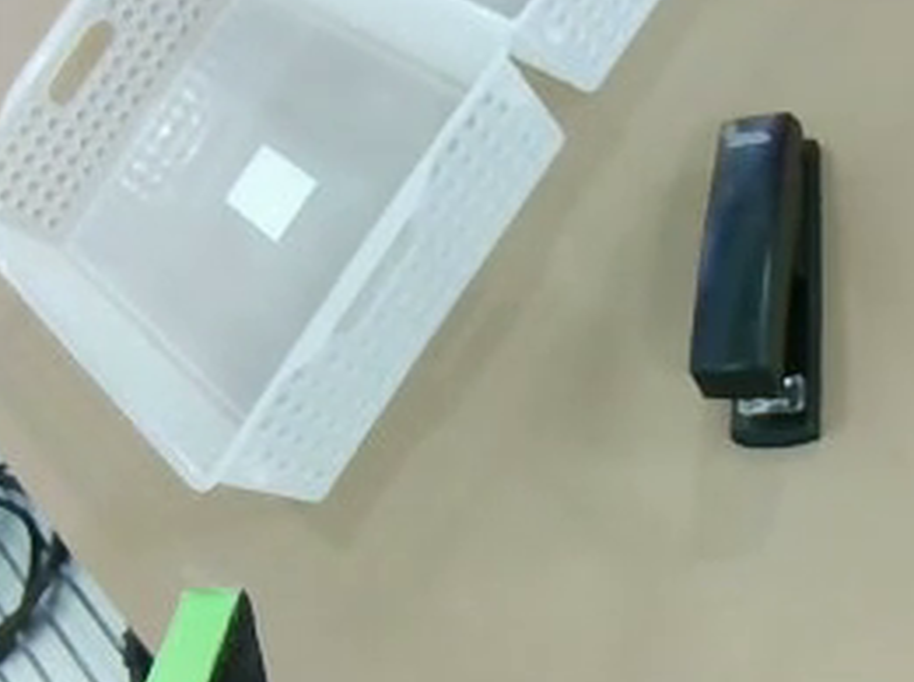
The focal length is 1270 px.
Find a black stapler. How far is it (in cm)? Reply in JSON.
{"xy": [758, 327], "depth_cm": 41.1}
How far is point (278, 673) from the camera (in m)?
0.51
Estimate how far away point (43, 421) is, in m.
0.64
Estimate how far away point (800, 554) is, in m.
0.43
